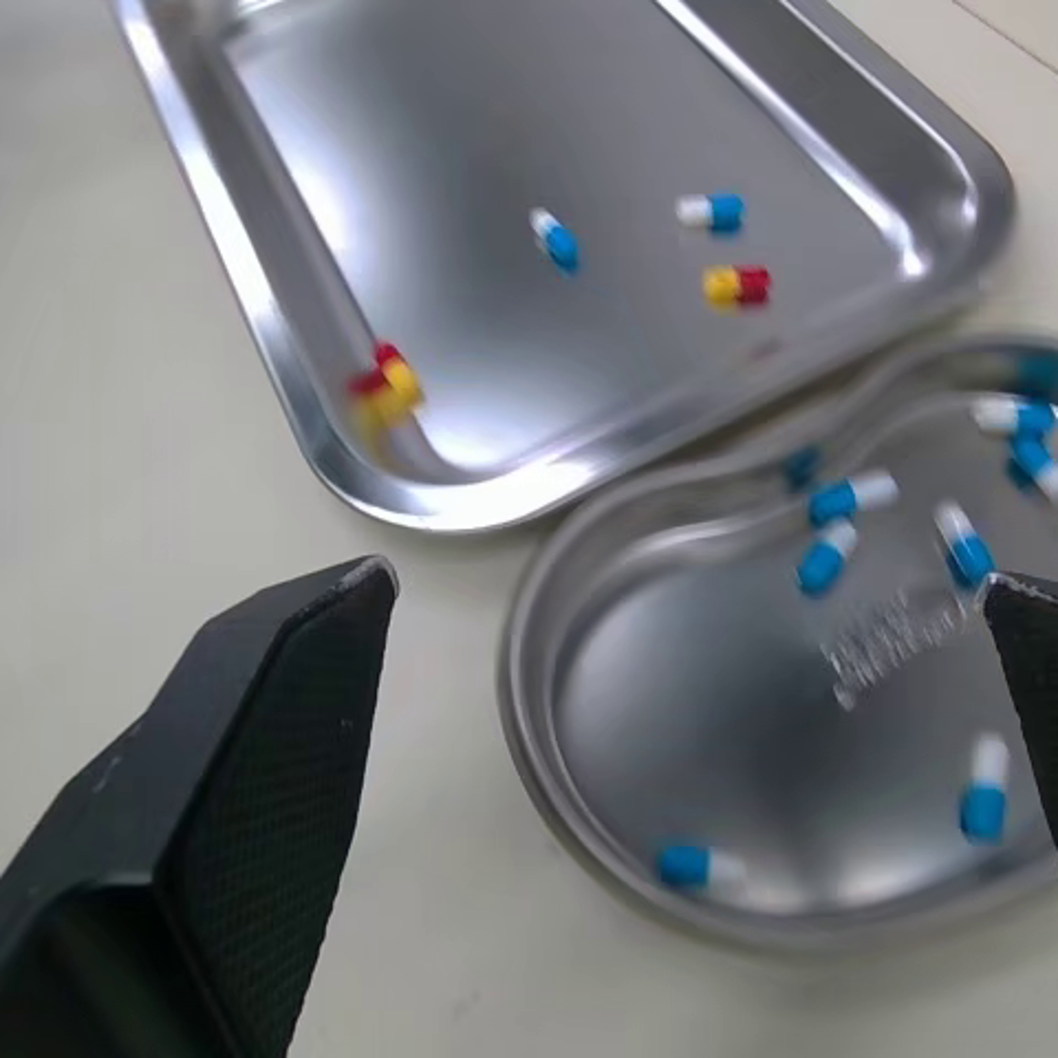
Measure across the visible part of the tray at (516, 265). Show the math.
Actual size ~ 21.9 cm
Edges: (225, 265), (986, 265)
Size in the image = 986 - 225 = 761 px
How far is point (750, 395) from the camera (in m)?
0.223
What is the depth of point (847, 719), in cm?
20.0
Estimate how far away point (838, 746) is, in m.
0.197
